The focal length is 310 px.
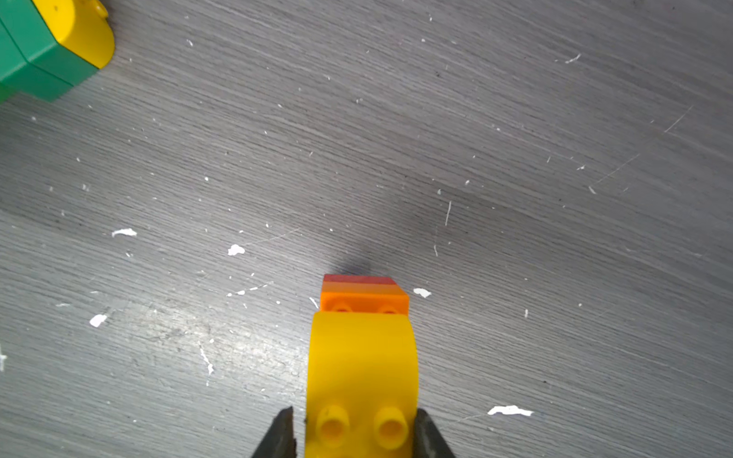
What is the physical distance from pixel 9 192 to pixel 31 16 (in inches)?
4.17

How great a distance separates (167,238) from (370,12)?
0.199m

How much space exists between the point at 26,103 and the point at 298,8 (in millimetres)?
185

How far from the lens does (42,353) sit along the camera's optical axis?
20.1 centimetres

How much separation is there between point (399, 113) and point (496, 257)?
0.388 ft

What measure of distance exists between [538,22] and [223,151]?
234mm

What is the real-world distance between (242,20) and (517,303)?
265mm

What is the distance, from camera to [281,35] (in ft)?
0.696

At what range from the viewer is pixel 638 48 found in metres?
0.233

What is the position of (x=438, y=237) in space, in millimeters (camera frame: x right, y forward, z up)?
(51, 223, -6)

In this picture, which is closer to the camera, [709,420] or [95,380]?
[95,380]

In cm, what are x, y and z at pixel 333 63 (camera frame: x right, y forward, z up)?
(-2.3, 21.5, 10.4)

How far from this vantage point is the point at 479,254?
22.5 centimetres

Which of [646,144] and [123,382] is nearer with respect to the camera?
[123,382]

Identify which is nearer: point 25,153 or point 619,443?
point 25,153

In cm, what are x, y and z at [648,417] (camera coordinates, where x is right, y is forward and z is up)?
(21.9, 23.9, -13.8)

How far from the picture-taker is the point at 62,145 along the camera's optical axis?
0.201 m

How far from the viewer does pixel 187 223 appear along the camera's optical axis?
20.8cm

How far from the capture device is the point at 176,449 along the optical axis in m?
0.210

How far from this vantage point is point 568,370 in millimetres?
233

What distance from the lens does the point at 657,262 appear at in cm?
23.7
